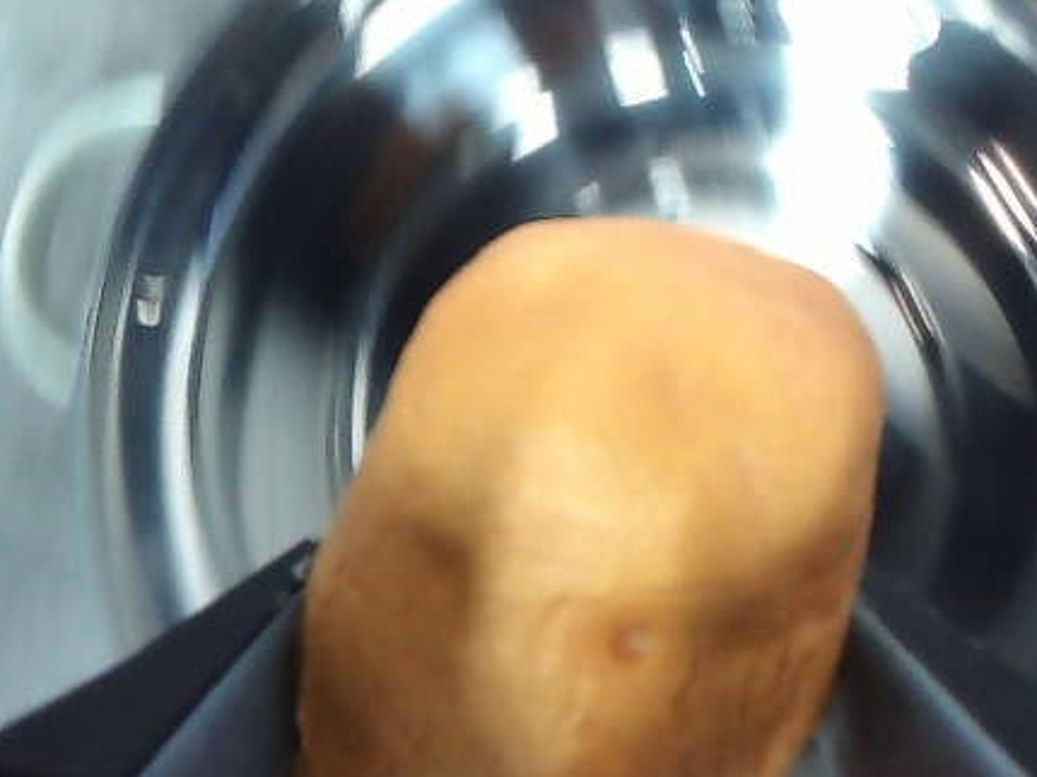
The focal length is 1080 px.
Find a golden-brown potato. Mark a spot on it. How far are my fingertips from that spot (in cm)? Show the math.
Where the fingertips would meet: pixel (580, 566), depth ~ 13.4 cm
Golden-brown potato: pixel (592, 553), depth ~ 8.3 cm
Ahead = object depth - fingertip depth = 8.3 - 13.4 = -5.1 cm
Right of the fingertips ~ 0.1 cm
Down from the fingertips ~ -1.1 cm
Distance = sqrt(ahead**2 + right**2 + down**2) = sqrt((-5.1)**2 + 0.1**2 + (-1.1)**2) = 5.2 cm
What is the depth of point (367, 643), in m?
0.092
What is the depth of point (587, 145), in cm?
28.2
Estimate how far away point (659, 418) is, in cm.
8.8
